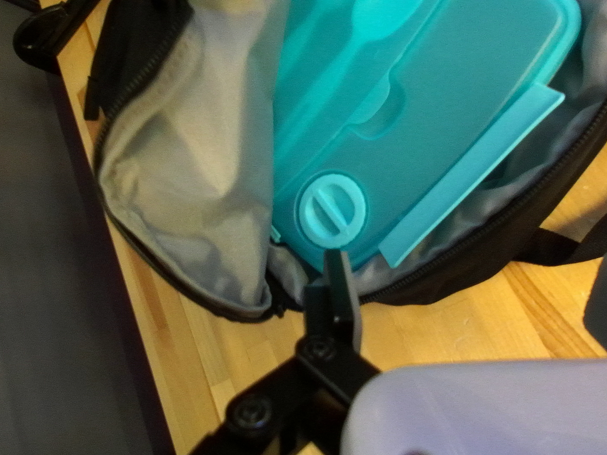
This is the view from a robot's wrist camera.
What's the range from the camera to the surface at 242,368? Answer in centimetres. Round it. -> I'd say 40 centimetres.
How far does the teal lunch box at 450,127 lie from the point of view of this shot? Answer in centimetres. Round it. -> Estimated at 22 centimetres.
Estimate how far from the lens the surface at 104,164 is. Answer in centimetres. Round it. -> Roughly 17 centimetres.
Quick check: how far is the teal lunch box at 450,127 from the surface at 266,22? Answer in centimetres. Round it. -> I'd say 10 centimetres.
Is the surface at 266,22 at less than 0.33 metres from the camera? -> Yes.
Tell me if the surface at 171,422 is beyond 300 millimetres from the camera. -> Yes.
